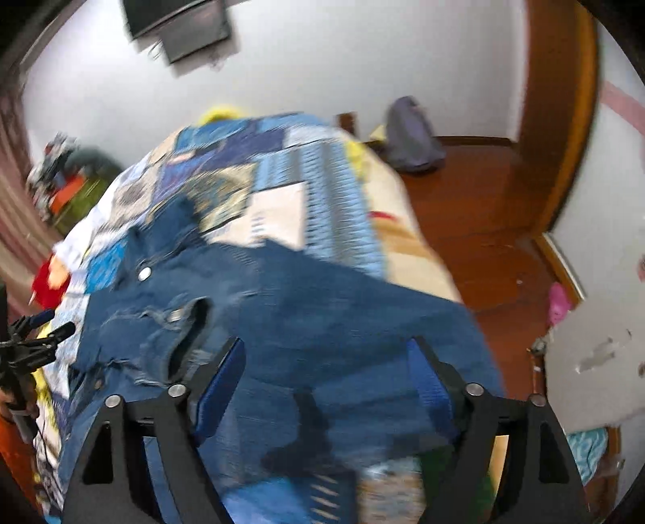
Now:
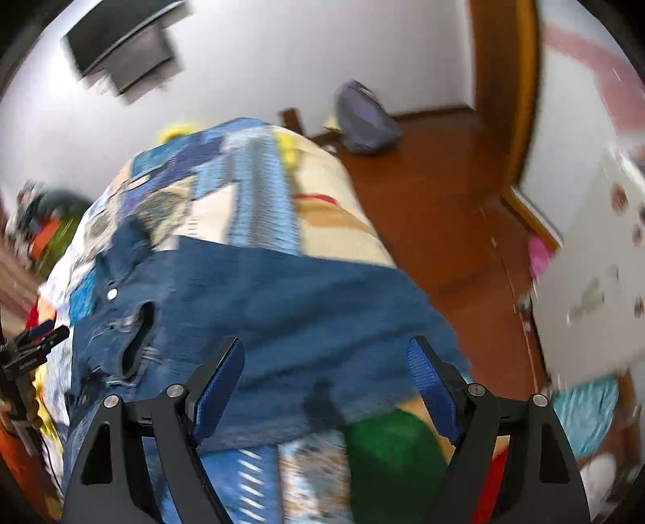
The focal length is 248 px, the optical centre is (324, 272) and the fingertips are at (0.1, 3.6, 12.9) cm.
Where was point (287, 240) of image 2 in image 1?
[372, 261]
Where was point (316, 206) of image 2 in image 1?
[390, 226]
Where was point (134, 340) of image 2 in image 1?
[183, 341]
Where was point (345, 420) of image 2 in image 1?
[418, 447]
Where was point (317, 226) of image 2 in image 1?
[397, 250]
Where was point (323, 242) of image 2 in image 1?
[408, 270]
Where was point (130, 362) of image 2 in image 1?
[176, 367]
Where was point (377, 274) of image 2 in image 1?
[452, 311]
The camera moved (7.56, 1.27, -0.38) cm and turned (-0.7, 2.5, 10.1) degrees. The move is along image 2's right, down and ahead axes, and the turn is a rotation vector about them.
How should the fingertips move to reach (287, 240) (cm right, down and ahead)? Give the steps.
Match in image 1: (372, 261)
Lens distortion: small
Without the rotation = (372, 261) rotated by (0.7, -2.5, -10.1) degrees = (358, 251)
Parallax in x = 358 - 287 = 71 px
Pixels from centre = 358 - 324 = 34 px
Depth = (focal length * move right - pixels from centre * move ahead) / parallax = (248 * 7.56 - 34 * (-0.38)) / 71 = (1874.88 - (-12.92)) / 71 = 1887.8 / 71 = 26.6 cm
Right of the camera = (x - centre x) * depth / focal length = (287 - 324) * 26.6 / 248 = -4.0 cm
Down from the camera = (y - centre y) * depth / focal length = (240 - 272) * 26.6 / 248 = -3.4 cm
Offset = (right, down, depth) - fingertips = (-4.0, -3.4, 26.6) - (0.1, 3.6, 12.9) = (-4.1, -7.0, 13.7) cm
Is that point where the fingertips would close? no
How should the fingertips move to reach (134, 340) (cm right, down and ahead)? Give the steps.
Match in image 1: (183, 341)
Lens distortion: too large to triangulate
Estimated depth ≈ 20.4 cm
Right of the camera ≈ -20.8 cm
Down from the camera ≈ 7.5 cm
Offset = (right, down, depth) - fingertips = (-20.8, 7.5, 20.4) - (0.1, 3.6, 12.9) = (-20.9, 3.9, 7.5) cm
Is that point where the fingertips would close? no
